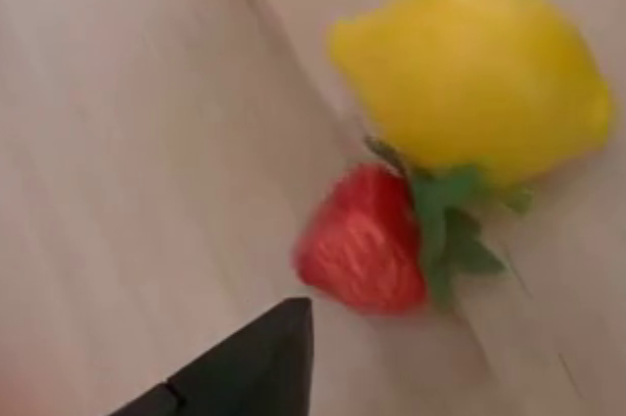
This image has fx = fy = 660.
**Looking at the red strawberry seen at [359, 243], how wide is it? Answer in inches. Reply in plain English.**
The width across the red strawberry seen at [359, 243] works out to 1.0 inches.

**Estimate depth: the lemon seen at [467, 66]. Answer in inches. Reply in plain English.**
The distance between the lens and the lemon seen at [467, 66] is 4.8 inches.

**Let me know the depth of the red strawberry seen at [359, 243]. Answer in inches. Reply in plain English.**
Seen from the camera, the red strawberry seen at [359, 243] lies at a depth of 5.1 inches.

